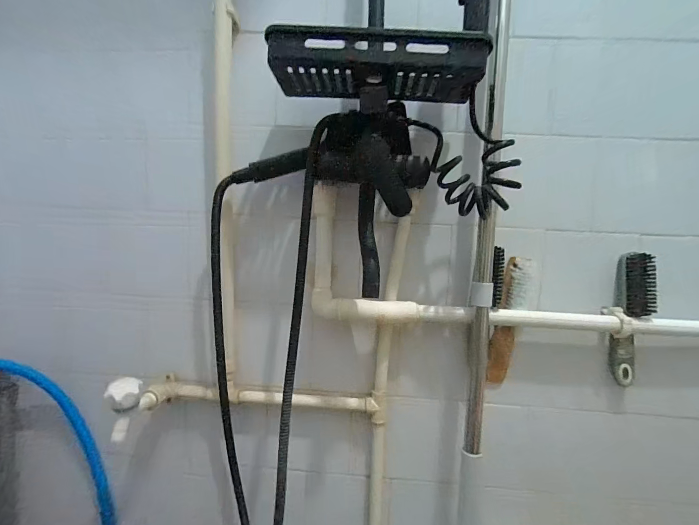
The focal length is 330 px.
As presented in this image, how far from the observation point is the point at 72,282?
697mm

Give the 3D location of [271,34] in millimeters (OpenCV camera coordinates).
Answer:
(-96, -278, 404)

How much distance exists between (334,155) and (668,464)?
3.289 ft

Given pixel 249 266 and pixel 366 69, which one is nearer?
pixel 366 69

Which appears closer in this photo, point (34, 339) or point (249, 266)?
point (249, 266)

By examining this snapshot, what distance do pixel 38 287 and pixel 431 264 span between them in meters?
0.755

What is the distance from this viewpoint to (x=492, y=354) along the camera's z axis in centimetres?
55.3

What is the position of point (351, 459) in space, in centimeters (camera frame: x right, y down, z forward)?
(0.4, 35.0, 58.6)

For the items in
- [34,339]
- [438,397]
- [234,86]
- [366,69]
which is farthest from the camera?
[34,339]

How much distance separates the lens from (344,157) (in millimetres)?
474

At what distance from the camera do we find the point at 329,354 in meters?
0.581

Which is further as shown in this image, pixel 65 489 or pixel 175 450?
pixel 65 489

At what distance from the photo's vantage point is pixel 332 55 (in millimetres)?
416

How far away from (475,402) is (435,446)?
141mm

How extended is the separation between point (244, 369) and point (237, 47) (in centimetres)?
52.5

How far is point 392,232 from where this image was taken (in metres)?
0.544

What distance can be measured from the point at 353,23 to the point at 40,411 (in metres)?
0.933

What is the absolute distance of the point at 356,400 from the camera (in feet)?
1.845

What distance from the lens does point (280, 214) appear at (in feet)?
1.865

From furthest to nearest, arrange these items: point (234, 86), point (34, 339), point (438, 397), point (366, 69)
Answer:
point (34, 339) > point (438, 397) > point (234, 86) > point (366, 69)

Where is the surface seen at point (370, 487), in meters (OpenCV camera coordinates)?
(0.036, 0.392, 0.577)

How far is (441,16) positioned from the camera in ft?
1.488

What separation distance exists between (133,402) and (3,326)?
35.5 centimetres
